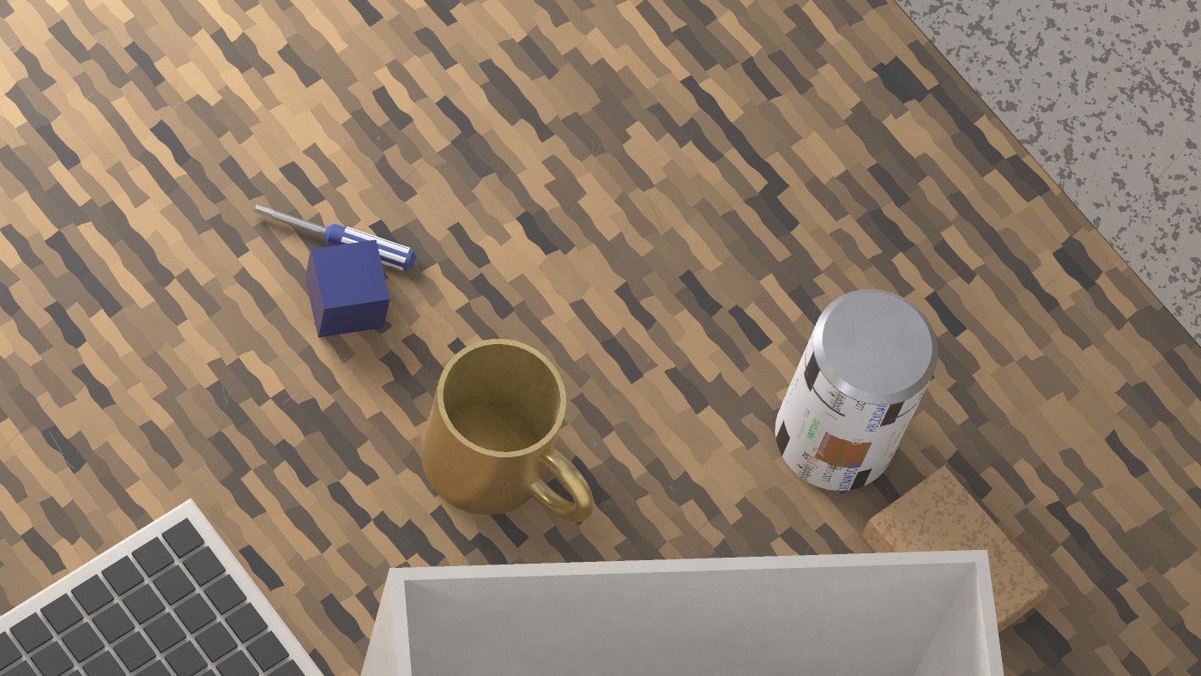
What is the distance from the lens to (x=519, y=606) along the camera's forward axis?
2.41 meters

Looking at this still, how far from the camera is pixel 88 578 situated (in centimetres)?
251.2

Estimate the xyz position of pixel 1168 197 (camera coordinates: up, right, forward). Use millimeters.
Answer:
(105, 426, 3633)

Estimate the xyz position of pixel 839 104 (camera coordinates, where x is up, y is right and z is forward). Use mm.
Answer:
(131, 133, 2710)

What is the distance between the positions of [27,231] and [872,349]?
46.3 centimetres

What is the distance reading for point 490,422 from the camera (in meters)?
2.59

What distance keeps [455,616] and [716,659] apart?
0.16 metres

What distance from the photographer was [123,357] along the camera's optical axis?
258.3 cm

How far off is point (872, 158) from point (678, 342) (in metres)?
0.16

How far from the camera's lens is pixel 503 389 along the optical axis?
2581mm

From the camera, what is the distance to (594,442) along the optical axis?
8.533ft

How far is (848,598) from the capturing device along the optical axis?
2.44 m

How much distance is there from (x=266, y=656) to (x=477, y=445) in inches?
6.77

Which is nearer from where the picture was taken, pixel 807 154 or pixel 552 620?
pixel 552 620

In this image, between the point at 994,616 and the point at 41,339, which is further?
the point at 41,339

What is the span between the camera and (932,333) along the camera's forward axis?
252.2 cm

